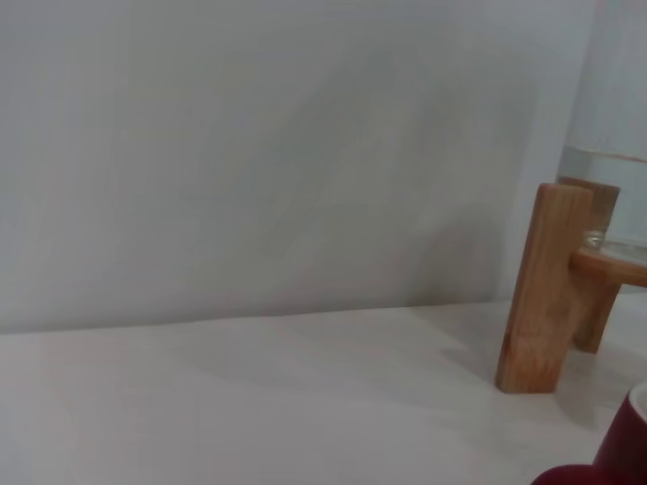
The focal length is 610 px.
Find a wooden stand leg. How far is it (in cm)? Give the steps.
Pixel: (553, 298)
Edge pixels: (533, 392), (579, 188)
Apparent size = √((579 − 533)² + (392 − 188)²) = 209 px
Actual size ≈ 14.0 cm
Depth = focal length × actual size / apparent size = 610 × 14.0 / 209 = 40.9 cm
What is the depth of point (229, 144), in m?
0.448
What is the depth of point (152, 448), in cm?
29.9
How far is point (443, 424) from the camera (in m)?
0.362
